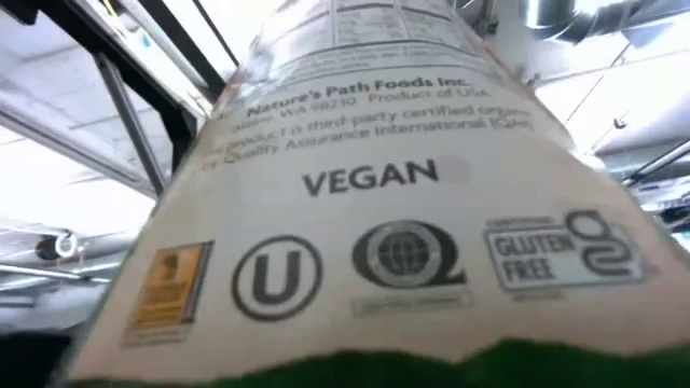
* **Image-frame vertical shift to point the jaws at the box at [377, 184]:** up
